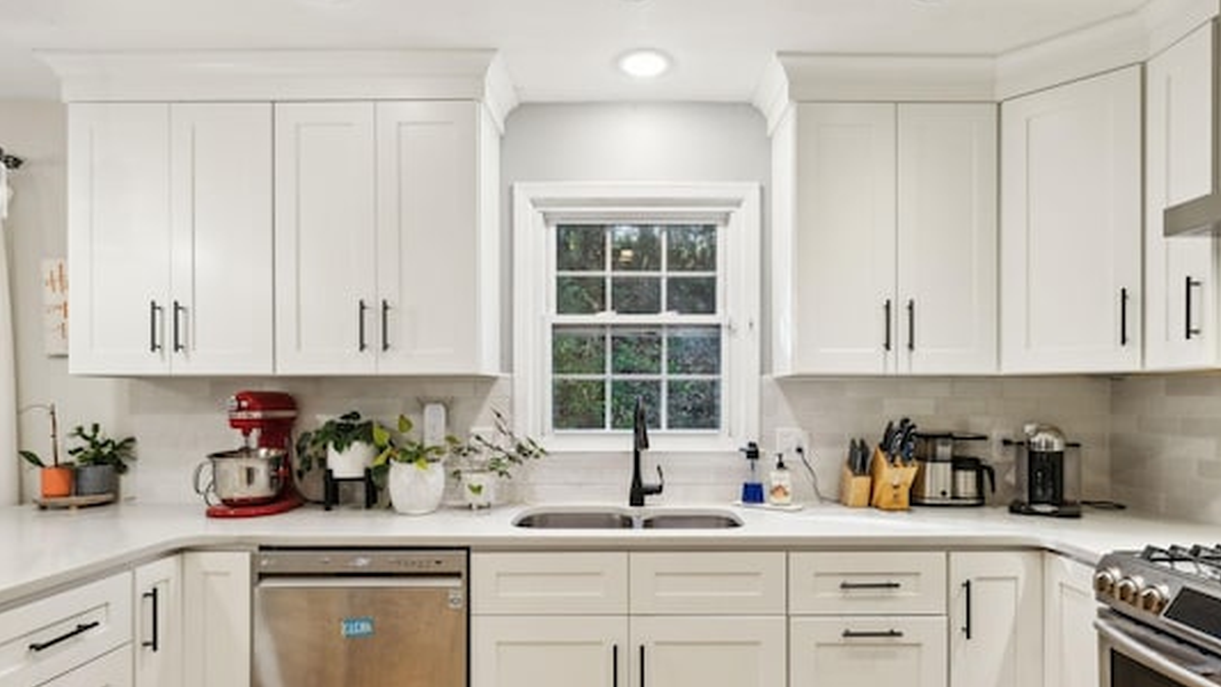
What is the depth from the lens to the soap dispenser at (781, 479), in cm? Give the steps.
Edge pixels: (780, 452), (780, 506)
Actual span parallel to the image plane: about 19.6 cm
Span in pixels = 506 - 452 = 54 px
Focal length: about 750 px
Depth = focal length * actual span / span in pixels = 750 * 19.6 / 54 = 272.2 cm
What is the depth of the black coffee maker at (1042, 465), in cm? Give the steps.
Edge pixels: (1041, 424), (1041, 515)
Actual span parallel to the image plane: about 30.8 cm
Span in pixels = 515 - 424 = 91 px
Depth = focal length * actual span / span in pixels = 750 * 30.8 / 91 = 253.8 cm
